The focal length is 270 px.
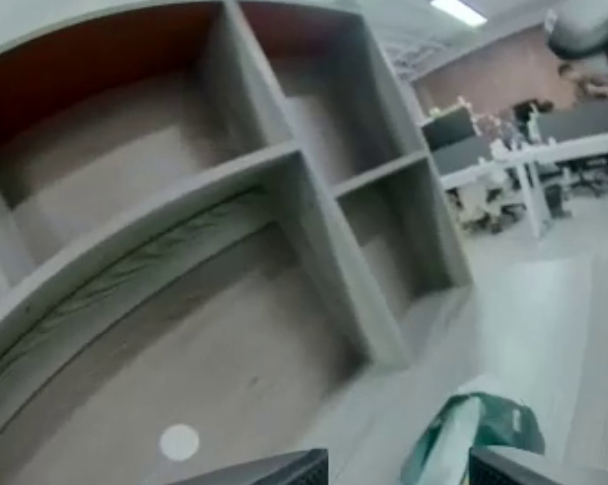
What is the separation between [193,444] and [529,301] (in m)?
0.564

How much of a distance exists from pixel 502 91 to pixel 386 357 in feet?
17.126

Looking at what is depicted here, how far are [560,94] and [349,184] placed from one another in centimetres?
503.4

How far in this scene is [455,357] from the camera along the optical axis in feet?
1.085

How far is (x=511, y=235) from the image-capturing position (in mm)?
2359

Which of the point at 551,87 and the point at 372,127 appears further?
the point at 551,87

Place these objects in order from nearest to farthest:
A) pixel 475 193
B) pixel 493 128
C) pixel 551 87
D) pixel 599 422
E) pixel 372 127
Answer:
pixel 599 422 < pixel 372 127 < pixel 493 128 < pixel 475 193 < pixel 551 87

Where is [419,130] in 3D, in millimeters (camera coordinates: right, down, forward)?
(194, -212, 468)

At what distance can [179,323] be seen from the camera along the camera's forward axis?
34.7 centimetres

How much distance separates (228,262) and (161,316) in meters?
0.112

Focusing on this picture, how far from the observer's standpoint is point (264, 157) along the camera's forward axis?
303 millimetres

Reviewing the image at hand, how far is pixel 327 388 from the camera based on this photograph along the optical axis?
421 millimetres

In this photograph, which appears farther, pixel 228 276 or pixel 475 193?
pixel 475 193

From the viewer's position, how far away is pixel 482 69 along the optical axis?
148.86 inches

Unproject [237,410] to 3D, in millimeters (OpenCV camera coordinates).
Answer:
(-108, 228, 350)

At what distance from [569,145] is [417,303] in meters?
2.137

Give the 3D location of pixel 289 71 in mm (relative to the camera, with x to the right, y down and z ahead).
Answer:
(-41, -315, 505)

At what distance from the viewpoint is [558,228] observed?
6.460 feet

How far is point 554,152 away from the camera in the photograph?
1579mm

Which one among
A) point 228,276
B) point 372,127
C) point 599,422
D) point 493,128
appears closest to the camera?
point 599,422

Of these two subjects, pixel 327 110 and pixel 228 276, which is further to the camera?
pixel 327 110

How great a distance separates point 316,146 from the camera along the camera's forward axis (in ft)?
1.670

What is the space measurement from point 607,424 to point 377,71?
61.8cm
